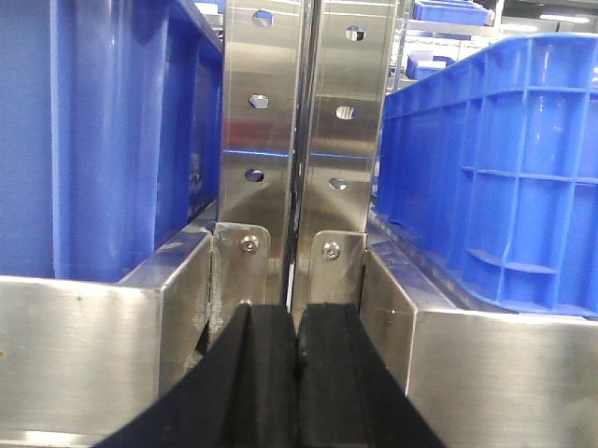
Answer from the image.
What is the depth value of the spot at pixel <305, 235>? Tell me briefly.
32.1 cm.
So how far away from us is the spot at pixel <152, 134> in this picture? Tell me briefly.
Roughly 29.1 cm.
Say the depth of the spot at pixel <339, 103>. Answer in a sentence.
I'd say 29.3 cm.
How far does the camera sit from the spot at pixel <116, 100>? Tell me briefly.
24.5 cm from the camera.
How much extra depth does the spot at pixel <272, 244> have over the spot at pixel <34, 260>? Tell me briefly.
Approximately 6.5 cm.
Kindly provide the distance between the spot at pixel <339, 103> and the spot at pixel <462, 119>. Tell me briefly.
Just about 10.1 cm.
